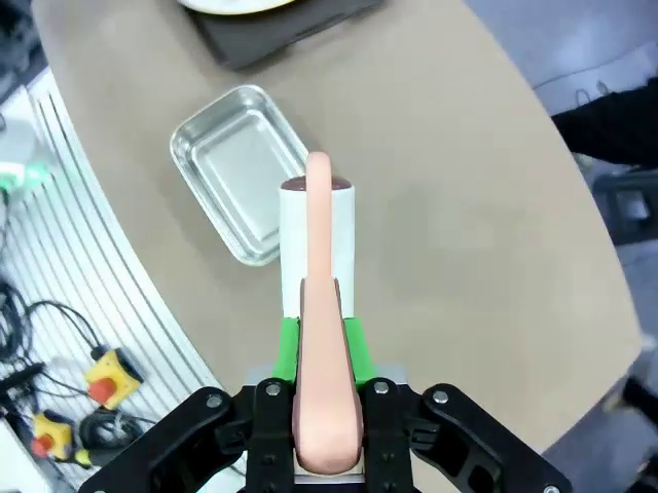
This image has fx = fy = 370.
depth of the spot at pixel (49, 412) about 0.567 m
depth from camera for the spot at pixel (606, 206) about 1.317 m
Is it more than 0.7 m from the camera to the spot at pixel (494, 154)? no
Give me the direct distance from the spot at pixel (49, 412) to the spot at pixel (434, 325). about 0.762 m
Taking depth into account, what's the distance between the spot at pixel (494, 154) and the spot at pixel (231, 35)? about 0.389 m
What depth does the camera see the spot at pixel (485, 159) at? about 0.459 m
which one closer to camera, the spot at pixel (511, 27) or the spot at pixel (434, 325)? the spot at pixel (434, 325)
